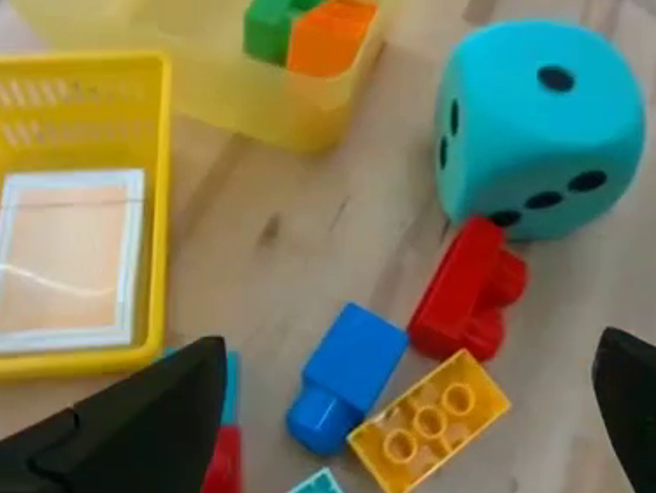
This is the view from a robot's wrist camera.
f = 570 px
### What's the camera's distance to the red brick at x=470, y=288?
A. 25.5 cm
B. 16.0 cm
A

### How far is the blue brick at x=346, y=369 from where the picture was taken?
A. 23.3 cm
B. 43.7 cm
A

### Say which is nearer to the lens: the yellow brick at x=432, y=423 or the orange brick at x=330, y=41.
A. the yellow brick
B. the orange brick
A

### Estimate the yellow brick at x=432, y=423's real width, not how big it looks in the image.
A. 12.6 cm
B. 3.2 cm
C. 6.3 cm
B

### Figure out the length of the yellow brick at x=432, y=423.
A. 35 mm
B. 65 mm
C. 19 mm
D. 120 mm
B

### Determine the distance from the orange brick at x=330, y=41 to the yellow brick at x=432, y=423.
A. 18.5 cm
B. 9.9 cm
A

